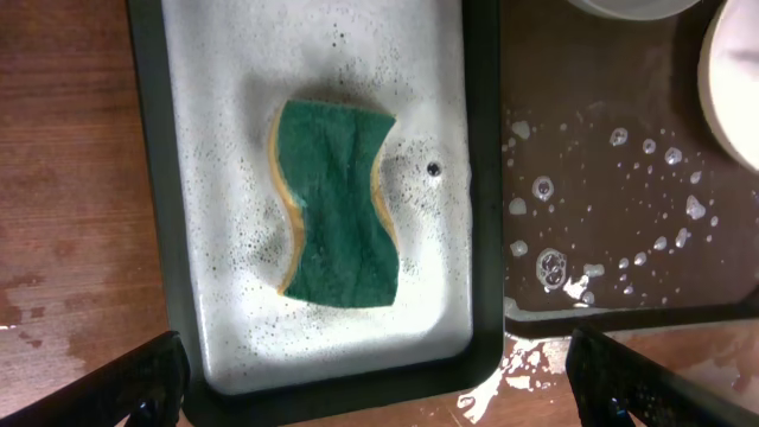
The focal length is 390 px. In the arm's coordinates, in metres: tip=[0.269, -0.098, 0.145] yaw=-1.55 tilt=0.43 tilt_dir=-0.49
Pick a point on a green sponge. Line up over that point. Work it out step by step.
Green sponge: at (338, 203)
Spot straight below the gripper: (330, 254)
Error right in the picture ≈ 0.005 m
Error up in the picture ≈ 0.029 m
Picture right, in the arm's axes = (cos(yaw), sin(yaw)) = (cos(-1.55), sin(-1.55)) = (0.021, -1.000)
Picture up, in the arm's axes = (-sin(yaw), cos(yaw)) = (1.000, 0.021)
Move = error right × picture right + error up × picture up = 0.005 × (0.021, -1.000) + 0.029 × (1.000, 0.021) = (0.029, -0.004) m
Target = tip + move = (0.269, -0.098) + (0.029, -0.004) = (0.298, -0.102) m
Distance to move = √(0.029² + (-0.004)²) = 0.029 m
Lined up already (within 0.02 m)? 0.029 ≥ 0.02, so no
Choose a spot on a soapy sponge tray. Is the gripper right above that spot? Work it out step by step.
Soapy sponge tray: at (203, 141)
Spot straight below the gripper: (330, 254)
Error right in the picture ≈ -0.071 m
Error up in the picture ≈ 0.063 m
Picture right, in the arm's axes = (cos(yaw), sin(yaw)) = (cos(-1.55), sin(-1.55)) = (0.021, -1.000)
Picture up, in the arm's axes = (-sin(yaw), cos(yaw)) = (1.000, 0.021)
Move = error right × picture right + error up × picture up = -0.071 × (0.021, -1.000) + 0.063 × (1.000, 0.021) = (0.062, 0.072) m
Target = tip + move = (0.269, -0.098) + (0.062, 0.072) = (0.331, -0.026) m
Distance to move = √(0.062² + 0.072²) = 0.095 m
Lined up (within 0.02 m)? 0.095 ≥ 0.02, so no
